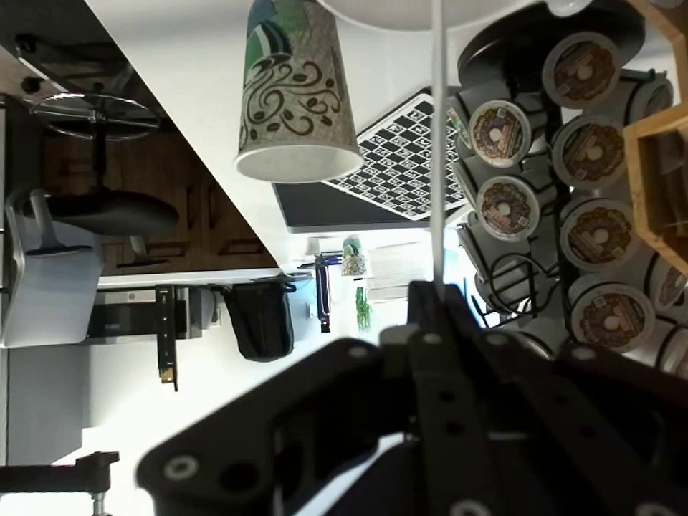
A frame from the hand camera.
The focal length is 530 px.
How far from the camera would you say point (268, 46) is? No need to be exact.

About 339mm.

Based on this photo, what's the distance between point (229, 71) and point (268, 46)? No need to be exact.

I'd say 141mm.

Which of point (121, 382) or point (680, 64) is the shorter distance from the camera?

I'd say point (680, 64).

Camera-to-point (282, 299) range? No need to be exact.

It's roughly 3241mm from the lens.

